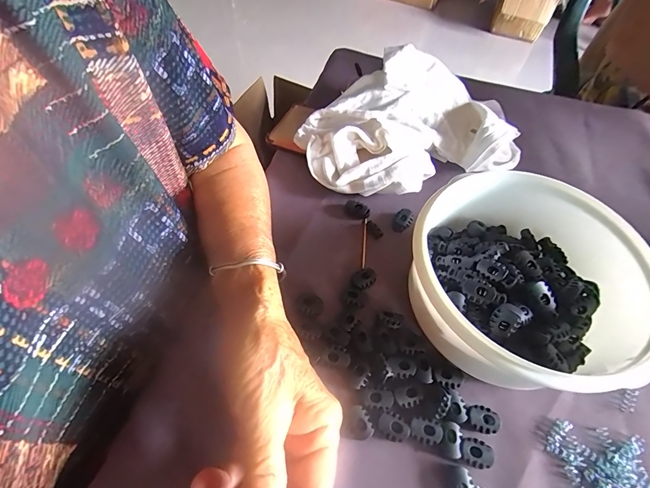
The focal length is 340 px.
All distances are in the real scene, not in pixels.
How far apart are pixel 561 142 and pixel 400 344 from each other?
0.344 metres

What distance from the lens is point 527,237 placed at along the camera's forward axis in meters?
0.300

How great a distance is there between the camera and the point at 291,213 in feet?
1.084

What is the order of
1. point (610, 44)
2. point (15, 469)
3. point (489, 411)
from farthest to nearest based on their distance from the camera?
point (610, 44)
point (489, 411)
point (15, 469)

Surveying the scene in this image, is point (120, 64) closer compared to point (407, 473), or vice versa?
point (120, 64)

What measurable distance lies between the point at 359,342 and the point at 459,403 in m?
0.082

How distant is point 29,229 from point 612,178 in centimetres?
52.2

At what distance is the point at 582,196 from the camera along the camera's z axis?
0.257 metres

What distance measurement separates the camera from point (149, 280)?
9.74 inches

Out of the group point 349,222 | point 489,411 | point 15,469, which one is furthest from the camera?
point 349,222

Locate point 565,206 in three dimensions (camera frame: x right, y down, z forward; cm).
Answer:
(19.3, -3.0, 27.0)

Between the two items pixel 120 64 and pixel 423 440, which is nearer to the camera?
pixel 120 64

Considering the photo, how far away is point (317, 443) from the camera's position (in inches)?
7.42

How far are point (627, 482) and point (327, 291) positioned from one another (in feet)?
0.779

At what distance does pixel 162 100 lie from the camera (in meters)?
0.238

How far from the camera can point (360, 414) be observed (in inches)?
9.23

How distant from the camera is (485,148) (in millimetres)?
339

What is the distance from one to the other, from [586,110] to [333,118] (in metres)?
0.335

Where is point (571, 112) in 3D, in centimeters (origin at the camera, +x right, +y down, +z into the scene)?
(31.4, -16.7, 42.9)

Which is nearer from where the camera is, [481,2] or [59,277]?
[59,277]

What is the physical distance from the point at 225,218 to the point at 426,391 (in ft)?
0.658

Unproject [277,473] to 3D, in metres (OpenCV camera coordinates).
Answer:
(-0.024, 0.118, 0.173)

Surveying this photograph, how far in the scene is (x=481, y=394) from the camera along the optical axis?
245 millimetres
